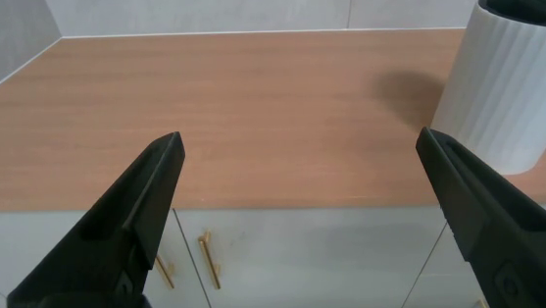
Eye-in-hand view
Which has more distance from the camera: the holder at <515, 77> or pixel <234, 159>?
pixel <234, 159>
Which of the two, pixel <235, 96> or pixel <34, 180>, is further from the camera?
pixel <235, 96>
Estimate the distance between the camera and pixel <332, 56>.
about 30.3 inches
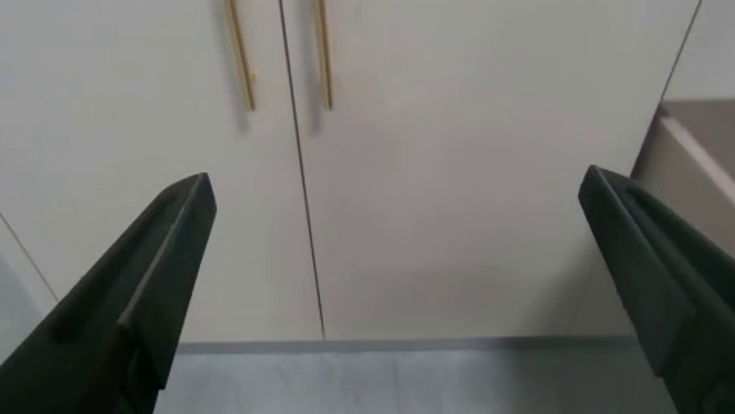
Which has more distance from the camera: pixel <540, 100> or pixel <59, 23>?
pixel <540, 100>
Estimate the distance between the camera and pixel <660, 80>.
about 21.7 inches
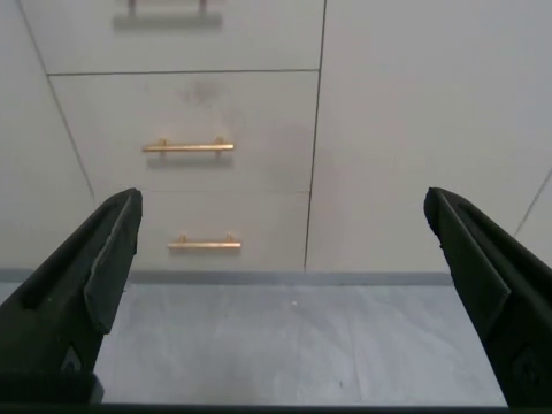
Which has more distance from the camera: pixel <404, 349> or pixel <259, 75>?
pixel <404, 349>
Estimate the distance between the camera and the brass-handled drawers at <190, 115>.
about 24.1 inches
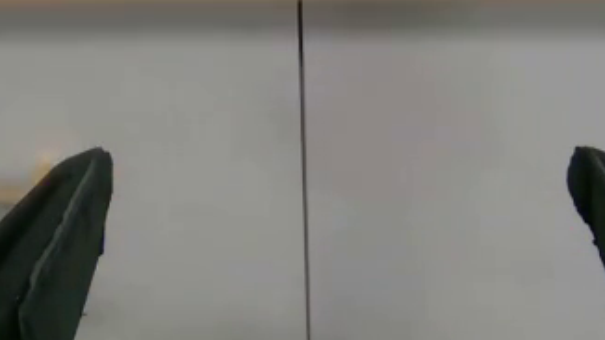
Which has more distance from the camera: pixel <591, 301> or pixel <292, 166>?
pixel <591, 301>
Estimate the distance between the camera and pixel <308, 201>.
about 15.2 inches
